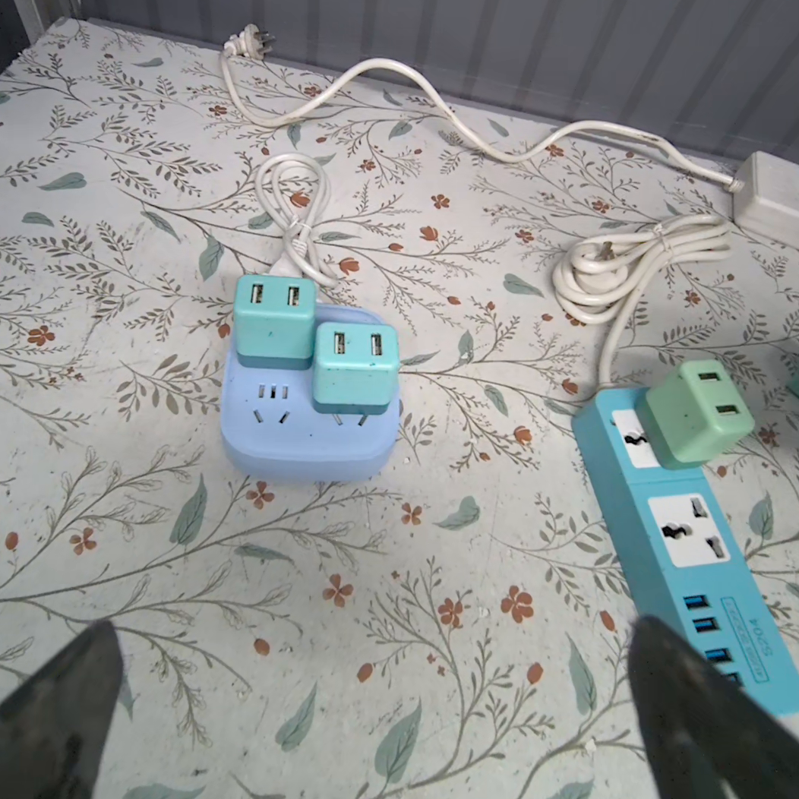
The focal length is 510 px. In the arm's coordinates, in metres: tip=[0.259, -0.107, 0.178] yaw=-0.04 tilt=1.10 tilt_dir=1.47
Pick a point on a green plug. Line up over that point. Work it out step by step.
Green plug: pixel (694, 415)
Where the gripper would land: (320, 715)
Offset right in the image ≈ 0.180 m
Offset up in the image ≈ 0.115 m
Image right, in the arm's axes = (cos(yaw), sin(yaw)) = (cos(-0.04), sin(-0.04)) = (0.999, -0.040)
Image up, in the arm's axes = (-sin(yaw), cos(yaw)) = (0.040, 0.999)
Move = offset right × image right + offset up × image up = 0.180 × (0.999, -0.040) + 0.115 × (0.040, 0.999) = (0.184, 0.108) m
New position = tip + move = (0.259, -0.107) + (0.184, 0.108) = (0.443, 0.001) m
Distance to move = √(0.184² + 0.108²) = 0.213 m
Lined up before the move (within 0.02 m)? 0.213 ≥ 0.02, so no
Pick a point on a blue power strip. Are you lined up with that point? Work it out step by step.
Blue power strip: pixel (689, 579)
Where the gripper would land: (320, 715)
Offset right in the image ≈ 0.178 m
Offset up in the image ≈ 0.051 m
Image right, in the arm's axes = (cos(yaw), sin(yaw)) = (cos(-0.04), sin(-0.04)) = (0.999, -0.040)
Image up, in the arm's axes = (-sin(yaw), cos(yaw)) = (0.040, 0.999)
Move = offset right × image right + offset up × image up = 0.178 × (0.999, -0.040) + 0.051 × (0.040, 0.999) = (0.180, 0.044) m
New position = tip + move = (0.259, -0.107) + (0.180, 0.044) = (0.439, -0.063) m
Distance to move = √(0.180² + 0.044²) = 0.185 m
Lined up (within 0.02 m)? 0.185 ≥ 0.02, so no
